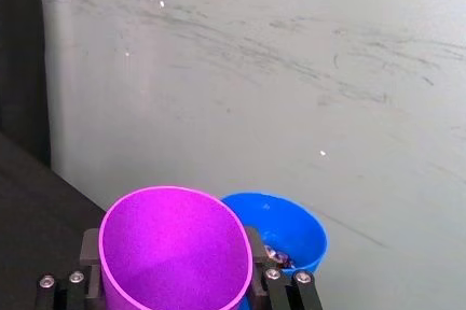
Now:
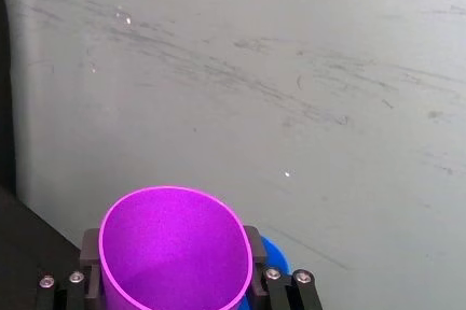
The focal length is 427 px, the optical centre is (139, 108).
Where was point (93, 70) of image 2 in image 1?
[126, 53]
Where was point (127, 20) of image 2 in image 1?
[161, 3]
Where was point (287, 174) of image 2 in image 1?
[323, 153]
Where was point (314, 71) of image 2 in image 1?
[351, 49]
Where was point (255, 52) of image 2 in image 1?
[290, 31]
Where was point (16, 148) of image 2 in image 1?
[51, 131]
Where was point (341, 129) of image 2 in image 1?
[379, 107]
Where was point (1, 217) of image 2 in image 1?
[45, 193]
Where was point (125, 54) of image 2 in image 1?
[159, 37]
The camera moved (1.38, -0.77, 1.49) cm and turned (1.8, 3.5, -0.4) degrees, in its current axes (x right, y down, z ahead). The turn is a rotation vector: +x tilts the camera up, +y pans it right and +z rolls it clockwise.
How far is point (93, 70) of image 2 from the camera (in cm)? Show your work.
Same point in image 1: (126, 53)
Lens distortion: small
Corrected for the turn = (126, 53) rotated by (-1.8, -3.5, 0.4) degrees = (100, 66)
Shift in x = 100 - 93 = 7 px, too small to triangulate
Depth ≈ 80.7 cm
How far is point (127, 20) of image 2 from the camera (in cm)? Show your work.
Same point in image 1: (161, 3)
Lens distortion: small
Corrected for the turn = (161, 3) rotated by (-1.8, -3.5, 0.4) degrees = (136, 17)
Shift in x = 136 - 127 = 9 px, too small to triangulate
Depth ≈ 71.1 cm
